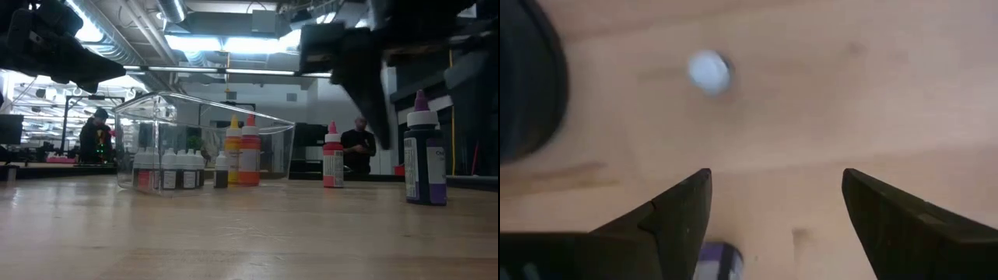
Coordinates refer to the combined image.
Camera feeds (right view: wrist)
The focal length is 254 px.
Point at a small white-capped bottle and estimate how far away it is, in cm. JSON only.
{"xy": [709, 72], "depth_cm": 11.5}
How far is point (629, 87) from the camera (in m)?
0.146
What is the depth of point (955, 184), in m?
0.157
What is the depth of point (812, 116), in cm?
14.8
